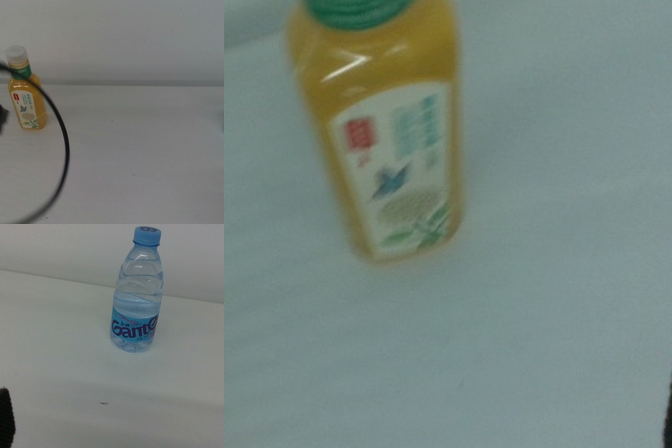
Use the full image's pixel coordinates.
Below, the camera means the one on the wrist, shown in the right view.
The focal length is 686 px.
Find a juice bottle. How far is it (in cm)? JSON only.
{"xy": [384, 126], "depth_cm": 24.9}
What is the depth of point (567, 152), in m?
0.357
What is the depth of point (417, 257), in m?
0.346
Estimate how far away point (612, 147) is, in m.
0.353
